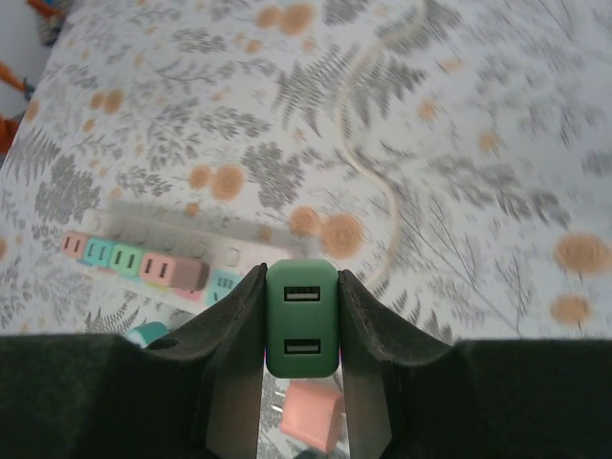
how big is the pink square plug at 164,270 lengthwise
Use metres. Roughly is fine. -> Around 0.06 metres.
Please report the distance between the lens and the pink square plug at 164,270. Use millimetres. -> Around 318 millimetres.
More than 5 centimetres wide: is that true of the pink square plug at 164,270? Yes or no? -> No.
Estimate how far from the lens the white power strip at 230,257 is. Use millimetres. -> Around 345 millimetres.
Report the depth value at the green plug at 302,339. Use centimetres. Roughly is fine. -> Around 13 centimetres.
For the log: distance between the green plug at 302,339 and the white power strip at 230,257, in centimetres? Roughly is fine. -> Around 23 centimetres.
